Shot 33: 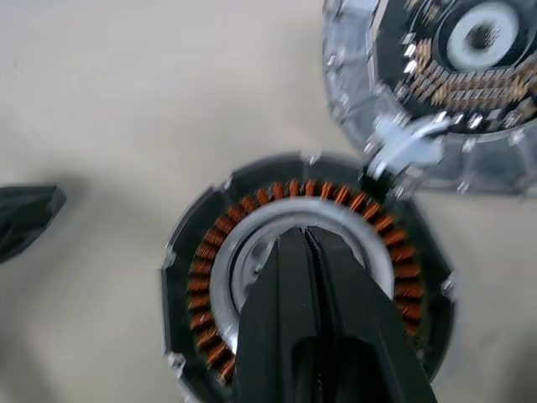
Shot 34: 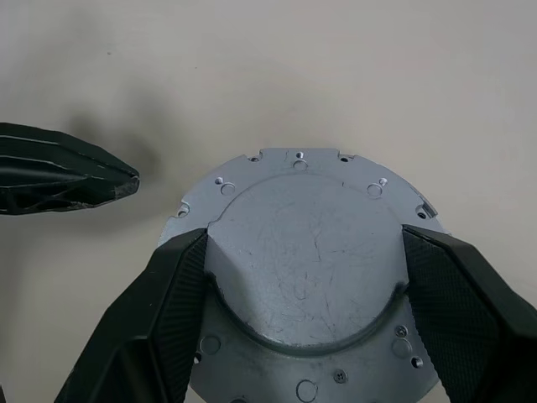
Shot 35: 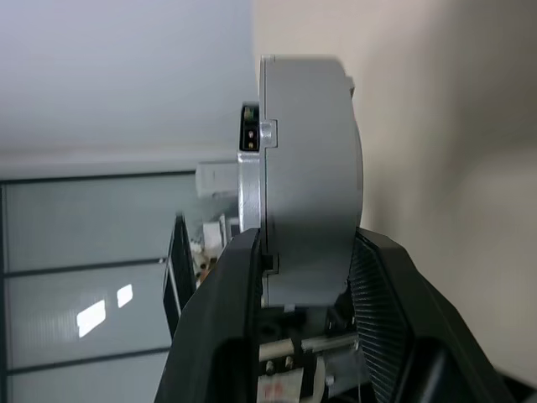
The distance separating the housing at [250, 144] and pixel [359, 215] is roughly 4 centimetres.
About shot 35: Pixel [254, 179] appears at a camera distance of 10 centimetres.
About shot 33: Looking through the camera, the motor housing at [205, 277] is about 12 centimetres away.
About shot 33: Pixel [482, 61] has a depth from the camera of 10 centimetres.
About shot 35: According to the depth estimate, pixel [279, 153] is 9 centimetres from the camera.
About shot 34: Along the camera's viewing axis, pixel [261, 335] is 8 centimetres out.
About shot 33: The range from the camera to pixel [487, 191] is 10 centimetres.
